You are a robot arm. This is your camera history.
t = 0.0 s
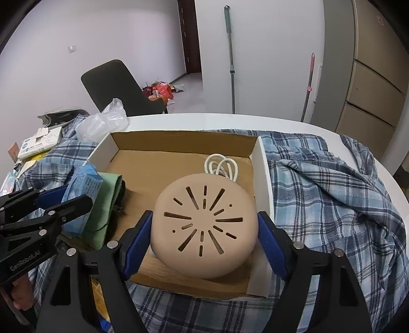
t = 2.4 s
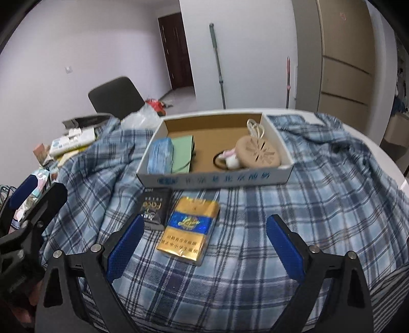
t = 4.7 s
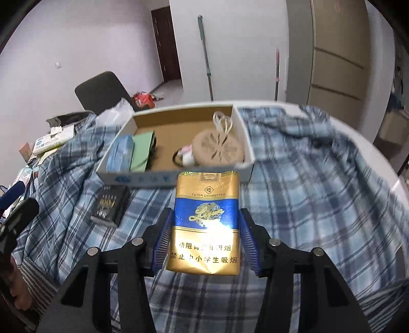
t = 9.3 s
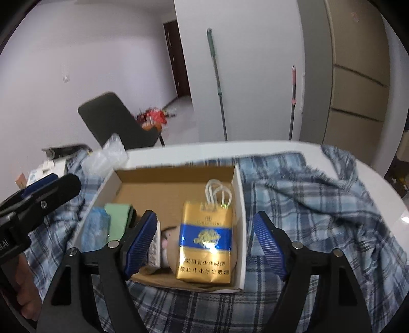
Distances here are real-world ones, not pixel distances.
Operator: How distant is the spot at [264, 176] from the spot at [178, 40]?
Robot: Around 4035 millimeters.
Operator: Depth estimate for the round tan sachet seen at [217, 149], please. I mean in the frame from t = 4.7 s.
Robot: Looks like 229 millimeters.
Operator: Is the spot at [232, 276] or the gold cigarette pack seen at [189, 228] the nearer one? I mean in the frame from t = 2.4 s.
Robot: The spot at [232, 276] is nearer.
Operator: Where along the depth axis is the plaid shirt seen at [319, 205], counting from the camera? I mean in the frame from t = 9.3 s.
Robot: Close to 183 millimeters.
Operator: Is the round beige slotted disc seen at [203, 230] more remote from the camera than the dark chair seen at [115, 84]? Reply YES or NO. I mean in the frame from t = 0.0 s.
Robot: NO
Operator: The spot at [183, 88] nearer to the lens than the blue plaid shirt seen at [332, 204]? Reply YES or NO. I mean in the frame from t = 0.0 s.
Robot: NO
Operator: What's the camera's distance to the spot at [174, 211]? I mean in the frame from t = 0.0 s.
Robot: The spot at [174, 211] sits about 107 millimeters away.
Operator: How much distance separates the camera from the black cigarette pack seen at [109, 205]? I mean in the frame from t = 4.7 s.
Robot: The depth is 190 millimeters.
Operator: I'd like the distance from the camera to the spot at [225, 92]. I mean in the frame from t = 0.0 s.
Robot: That's 1150 millimeters.
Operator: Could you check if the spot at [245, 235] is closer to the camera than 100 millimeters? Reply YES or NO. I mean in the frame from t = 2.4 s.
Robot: NO
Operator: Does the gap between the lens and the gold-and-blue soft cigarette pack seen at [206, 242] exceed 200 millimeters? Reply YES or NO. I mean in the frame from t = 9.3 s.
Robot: NO
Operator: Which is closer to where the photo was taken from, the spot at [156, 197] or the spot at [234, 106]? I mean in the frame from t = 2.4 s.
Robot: The spot at [156, 197], by the look of it.
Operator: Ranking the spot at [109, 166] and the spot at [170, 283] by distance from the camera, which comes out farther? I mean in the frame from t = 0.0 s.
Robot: Looks like the spot at [109, 166].
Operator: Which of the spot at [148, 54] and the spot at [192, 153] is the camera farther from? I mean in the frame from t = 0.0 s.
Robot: The spot at [148, 54].
